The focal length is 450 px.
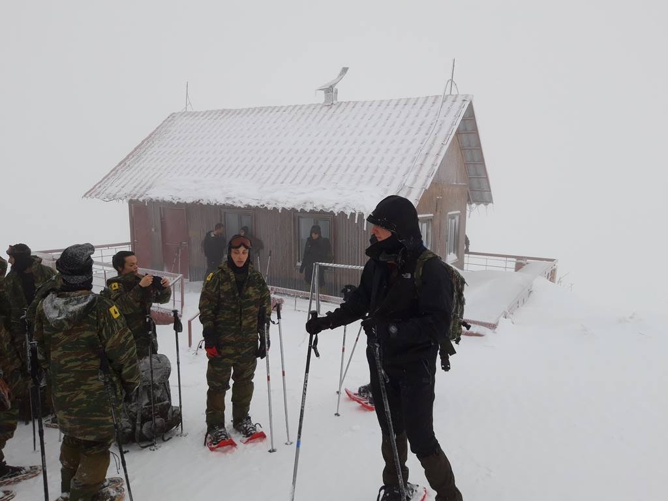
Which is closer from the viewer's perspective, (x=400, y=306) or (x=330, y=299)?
(x=400, y=306)

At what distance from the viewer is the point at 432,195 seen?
40.4 ft

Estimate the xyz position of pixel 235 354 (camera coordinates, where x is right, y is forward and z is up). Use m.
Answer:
(-0.99, 4.49, -1.04)

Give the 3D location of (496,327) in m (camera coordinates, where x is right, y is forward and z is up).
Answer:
(3.10, 8.56, -1.48)

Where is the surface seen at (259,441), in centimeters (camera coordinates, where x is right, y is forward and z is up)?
(-77, 464, -197)

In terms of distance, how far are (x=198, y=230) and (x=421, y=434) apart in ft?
37.8

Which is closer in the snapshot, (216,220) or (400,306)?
(400,306)

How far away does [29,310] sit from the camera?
3.82 meters

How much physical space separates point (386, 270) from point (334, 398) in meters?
2.93

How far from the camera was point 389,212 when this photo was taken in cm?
321

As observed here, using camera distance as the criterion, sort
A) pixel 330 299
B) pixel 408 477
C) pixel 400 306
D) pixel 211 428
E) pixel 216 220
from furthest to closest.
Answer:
pixel 216 220, pixel 330 299, pixel 211 428, pixel 408 477, pixel 400 306

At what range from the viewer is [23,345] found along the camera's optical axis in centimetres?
449

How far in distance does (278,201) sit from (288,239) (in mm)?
1740

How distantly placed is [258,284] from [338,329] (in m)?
4.29

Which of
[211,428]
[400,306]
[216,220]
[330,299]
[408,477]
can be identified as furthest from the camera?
[216,220]

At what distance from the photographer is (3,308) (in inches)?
171

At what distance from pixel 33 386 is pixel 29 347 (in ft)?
4.97

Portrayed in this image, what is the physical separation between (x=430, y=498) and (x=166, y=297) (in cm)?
316

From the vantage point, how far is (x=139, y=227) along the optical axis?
48.4 ft

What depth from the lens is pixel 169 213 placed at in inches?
553

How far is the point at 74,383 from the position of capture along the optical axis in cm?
328

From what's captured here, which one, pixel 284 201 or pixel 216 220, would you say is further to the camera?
pixel 216 220

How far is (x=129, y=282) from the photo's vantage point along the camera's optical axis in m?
4.61
